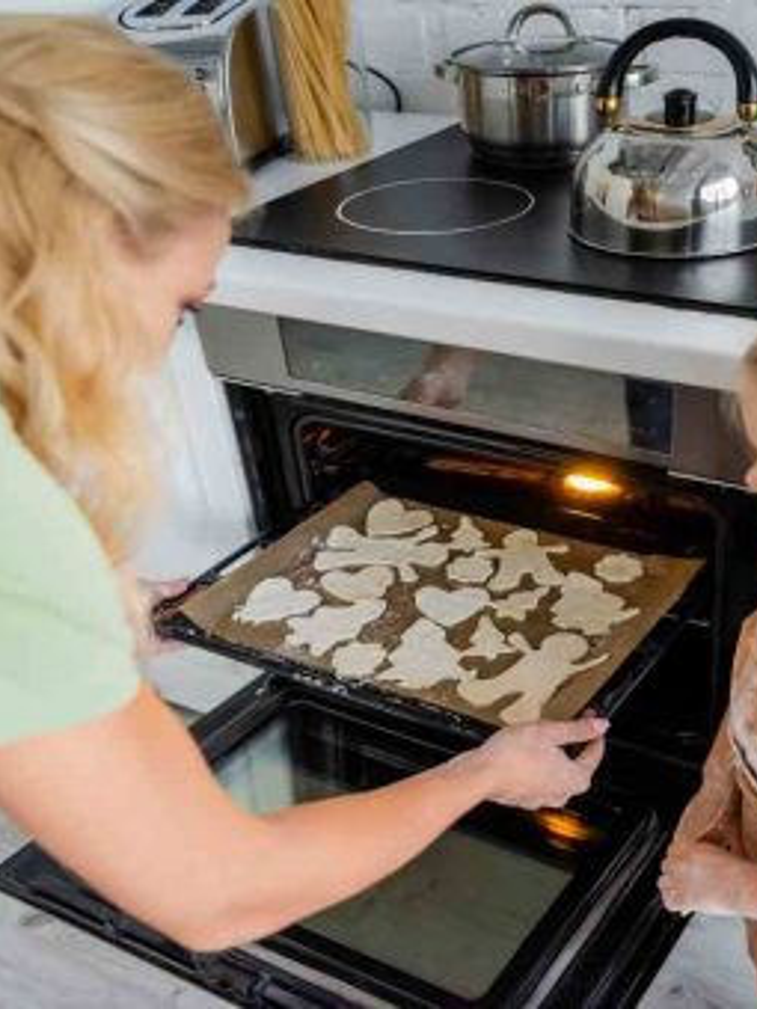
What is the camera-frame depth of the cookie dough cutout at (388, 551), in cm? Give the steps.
Edge pixels: (315, 553), (448, 553)
Physical span parallel to the image plane ~ 17.0 cm
Apparent span = 448 - 315 = 133 px
Focal length ~ 1110 px
Distance from the camera = focal length * physical span / apparent span = 1110 * 17.0 / 133 = 141.9 cm
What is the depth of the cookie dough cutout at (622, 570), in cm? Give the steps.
Edge pixels: (594, 568), (644, 568)
Physical span parallel to the image plane ~ 6.0 cm
Apparent span = 644 - 594 = 50 px
Distance from the camera = focal length * physical span / apparent span = 1110 * 6.0 / 50 = 133.2 cm
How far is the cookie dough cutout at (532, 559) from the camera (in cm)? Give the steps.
Edge pixels: (489, 551), (567, 551)
Physical span parallel to the image plane ~ 9.6 cm
Apparent span = 567 - 489 = 78 px
Distance from the camera = focal length * physical span / apparent span = 1110 * 9.6 / 78 = 136.6 cm
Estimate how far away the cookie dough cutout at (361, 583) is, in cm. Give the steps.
Edge pixels: (319, 586), (395, 577)
Physical span parallel to the image plane ~ 9.4 cm
Apparent span = sqrt((395 - 319)**2 + (586 - 577)**2) = 77 px
Distance from the camera = focal length * physical span / apparent span = 1110 * 9.4 / 77 = 135.5 cm
